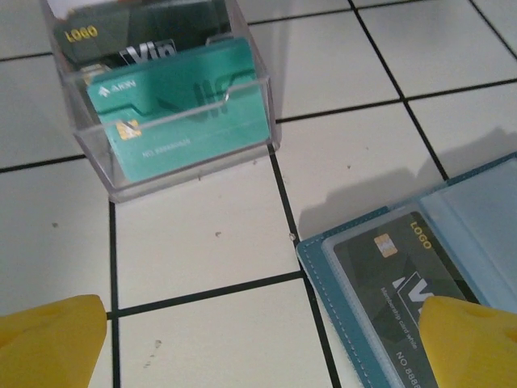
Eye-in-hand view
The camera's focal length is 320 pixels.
Quick one: fingertip distance to the teal card at (133, 96)?
(a) 13 centimeters
(b) 23 centimeters
(c) 7 centimeters
(d) 4 centimeters
a
Is the dark credit card at (396, 264) sitting left or right of the fingertips?
(a) right
(b) left
a
If the end effector travels 10 centimeters straight along where it's pointed, does it stop short of the dark credit card at (396, 264)?
(a) Yes
(b) No
b
